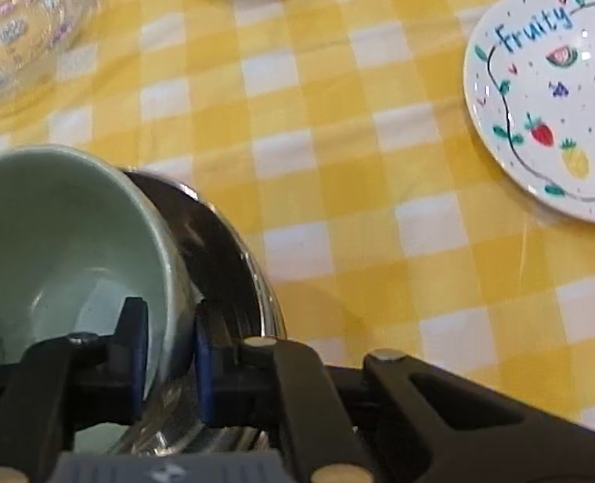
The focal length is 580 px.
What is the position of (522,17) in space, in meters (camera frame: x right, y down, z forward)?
(0.128, -0.116, 0.289)

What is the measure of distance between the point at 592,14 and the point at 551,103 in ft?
0.227

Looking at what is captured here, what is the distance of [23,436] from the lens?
0.209 feet

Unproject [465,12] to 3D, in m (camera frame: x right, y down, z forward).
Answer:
(0.101, -0.125, 0.309)

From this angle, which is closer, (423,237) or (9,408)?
(9,408)

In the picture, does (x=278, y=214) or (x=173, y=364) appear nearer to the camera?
(x=173, y=364)

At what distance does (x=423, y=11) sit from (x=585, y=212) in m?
0.150

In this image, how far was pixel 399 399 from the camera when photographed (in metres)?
0.083

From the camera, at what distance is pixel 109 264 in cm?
16.3

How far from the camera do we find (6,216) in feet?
0.497

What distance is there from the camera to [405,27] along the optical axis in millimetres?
314

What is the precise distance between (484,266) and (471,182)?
0.137 feet

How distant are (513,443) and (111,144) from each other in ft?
0.976

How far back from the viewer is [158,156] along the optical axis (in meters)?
0.311

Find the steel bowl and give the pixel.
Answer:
(221, 264)

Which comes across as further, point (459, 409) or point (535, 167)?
point (535, 167)

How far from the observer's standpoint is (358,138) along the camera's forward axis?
29.3 centimetres

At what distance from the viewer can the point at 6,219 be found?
0.498ft
